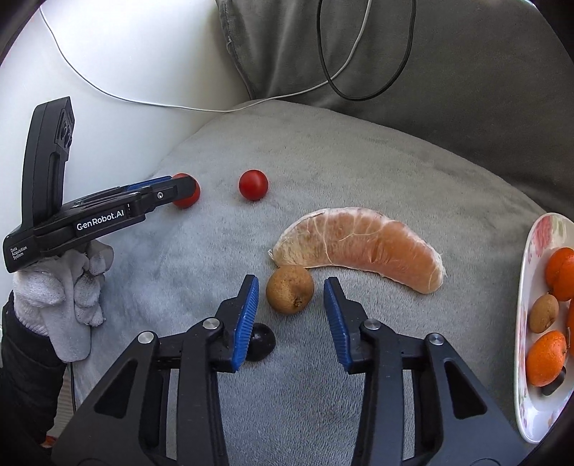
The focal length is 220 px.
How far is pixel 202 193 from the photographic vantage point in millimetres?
204

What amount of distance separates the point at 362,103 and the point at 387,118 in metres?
0.034

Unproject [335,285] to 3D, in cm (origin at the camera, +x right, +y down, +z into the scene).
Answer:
(2.4, 3.0, 10.8)

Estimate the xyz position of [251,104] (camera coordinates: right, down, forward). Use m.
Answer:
(-0.056, -0.185, 0.296)

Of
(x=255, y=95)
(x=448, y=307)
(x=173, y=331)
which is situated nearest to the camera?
(x=448, y=307)

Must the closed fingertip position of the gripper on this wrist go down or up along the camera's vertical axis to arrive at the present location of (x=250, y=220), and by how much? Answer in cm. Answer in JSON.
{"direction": "up", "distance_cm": 4.1}

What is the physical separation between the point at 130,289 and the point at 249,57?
324 millimetres

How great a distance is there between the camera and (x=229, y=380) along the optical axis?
0.348 feet

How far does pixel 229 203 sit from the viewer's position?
0.616 feet

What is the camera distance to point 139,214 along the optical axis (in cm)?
12.4

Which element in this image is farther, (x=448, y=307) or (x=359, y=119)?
(x=359, y=119)

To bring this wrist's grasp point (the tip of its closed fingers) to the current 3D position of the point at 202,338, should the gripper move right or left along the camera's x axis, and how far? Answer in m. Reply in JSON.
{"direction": "left", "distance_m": 0.031}

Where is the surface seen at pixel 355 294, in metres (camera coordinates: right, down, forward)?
(0.040, 0.041, 0.124)

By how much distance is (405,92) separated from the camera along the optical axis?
176mm

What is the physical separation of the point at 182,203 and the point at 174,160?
0.109 metres

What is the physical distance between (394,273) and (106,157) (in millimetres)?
332

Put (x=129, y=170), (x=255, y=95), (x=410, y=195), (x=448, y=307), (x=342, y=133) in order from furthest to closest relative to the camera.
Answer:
(x=255, y=95) → (x=129, y=170) → (x=342, y=133) → (x=410, y=195) → (x=448, y=307)

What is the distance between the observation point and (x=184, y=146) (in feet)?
0.896

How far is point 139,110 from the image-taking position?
8.37 inches

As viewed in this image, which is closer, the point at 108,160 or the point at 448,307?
the point at 448,307

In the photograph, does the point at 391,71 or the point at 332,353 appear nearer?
the point at 332,353

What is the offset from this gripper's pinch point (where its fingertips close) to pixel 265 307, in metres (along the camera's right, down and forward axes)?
(-0.015, 0.014, 0.003)

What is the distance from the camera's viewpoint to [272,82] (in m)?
0.278

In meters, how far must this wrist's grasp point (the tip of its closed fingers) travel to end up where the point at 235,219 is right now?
0.076

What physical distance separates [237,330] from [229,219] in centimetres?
11.5

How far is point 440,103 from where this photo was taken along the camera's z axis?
157mm
